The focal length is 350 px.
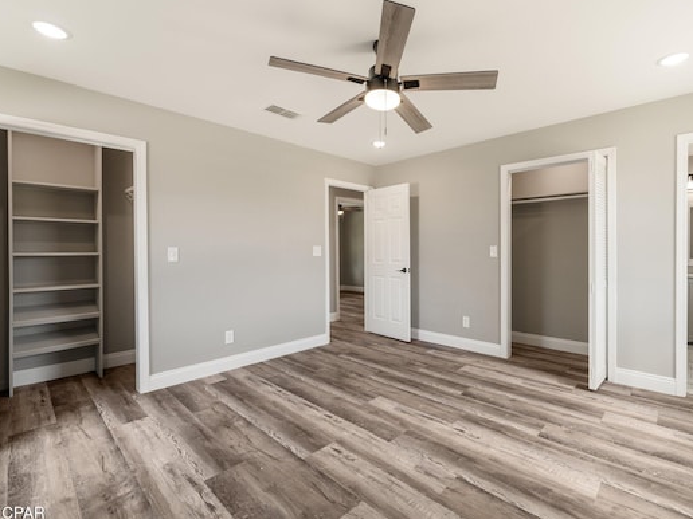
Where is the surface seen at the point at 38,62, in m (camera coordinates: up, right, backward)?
(1.36, -2.10, -2.58)

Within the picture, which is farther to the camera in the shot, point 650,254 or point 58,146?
point 58,146

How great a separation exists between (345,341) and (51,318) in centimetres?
304

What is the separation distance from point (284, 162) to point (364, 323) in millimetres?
2759

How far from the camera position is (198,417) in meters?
2.75

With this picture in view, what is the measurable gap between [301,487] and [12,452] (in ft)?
6.17

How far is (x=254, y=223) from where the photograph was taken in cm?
397

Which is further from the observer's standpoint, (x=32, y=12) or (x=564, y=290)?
(x=564, y=290)

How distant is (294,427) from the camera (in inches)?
100

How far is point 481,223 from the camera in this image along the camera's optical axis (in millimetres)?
4036

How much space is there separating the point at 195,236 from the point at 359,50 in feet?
7.63

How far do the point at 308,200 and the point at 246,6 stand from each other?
103 inches

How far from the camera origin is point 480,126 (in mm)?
3517

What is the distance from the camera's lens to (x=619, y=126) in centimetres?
296

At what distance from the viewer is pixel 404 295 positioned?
4659 mm

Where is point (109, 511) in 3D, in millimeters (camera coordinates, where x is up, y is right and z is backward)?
(-1226, -1139, -1835)

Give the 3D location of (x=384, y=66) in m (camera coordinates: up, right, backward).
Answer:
(1.06, 0.22, -1.87)

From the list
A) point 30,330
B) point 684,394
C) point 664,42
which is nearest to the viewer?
point 664,42

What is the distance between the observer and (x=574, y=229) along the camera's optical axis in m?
3.97

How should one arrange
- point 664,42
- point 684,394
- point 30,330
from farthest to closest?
point 30,330, point 684,394, point 664,42

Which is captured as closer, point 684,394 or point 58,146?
point 684,394

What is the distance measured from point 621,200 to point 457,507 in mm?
2957

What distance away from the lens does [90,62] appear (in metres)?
2.54
